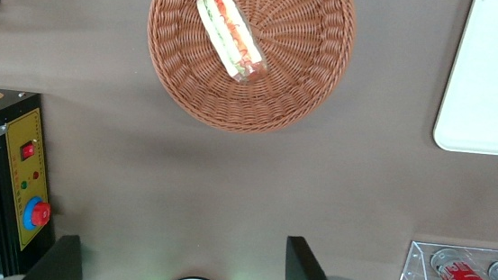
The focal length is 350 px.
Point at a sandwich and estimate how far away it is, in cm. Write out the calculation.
Pixel: (230, 33)
Edges: (211, 42), (246, 24)
Size in pixels = √((246 - 211)² + (42 - 24)²) = 39 px
Physical size ≈ 5.2 cm
Distance from the camera = focal length · physical size / size in pixels = 350 · 5.2 / 39 = 46.7 cm
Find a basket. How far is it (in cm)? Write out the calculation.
Pixel: (300, 17)
Edges: (148, 26), (355, 26)
Size in pixels = 355 - 148 = 207 px
Physical size ≈ 29.2 cm
Distance from the camera = focal length · physical size / size in pixels = 350 · 29.2 / 207 = 49.4 cm
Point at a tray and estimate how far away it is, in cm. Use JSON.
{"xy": [473, 81], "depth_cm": 54.4}
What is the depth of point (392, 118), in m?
0.58
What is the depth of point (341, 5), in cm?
47.7
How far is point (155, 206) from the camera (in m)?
0.68
